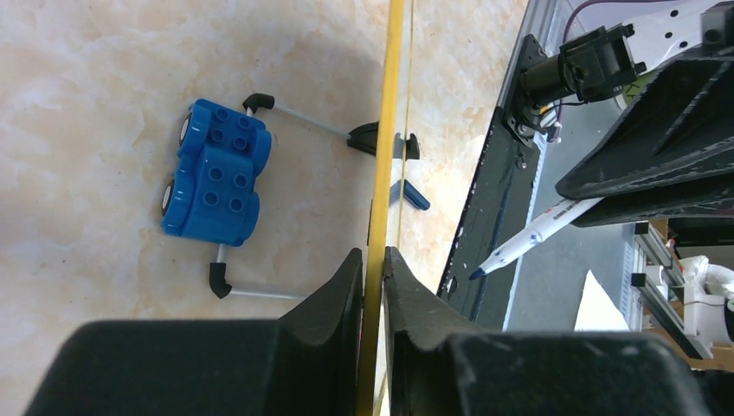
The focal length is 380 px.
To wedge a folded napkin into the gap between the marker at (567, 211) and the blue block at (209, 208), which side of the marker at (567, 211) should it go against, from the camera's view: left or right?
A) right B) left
B
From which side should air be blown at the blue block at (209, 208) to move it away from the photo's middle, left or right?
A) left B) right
B
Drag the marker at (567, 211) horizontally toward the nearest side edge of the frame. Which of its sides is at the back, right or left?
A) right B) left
B
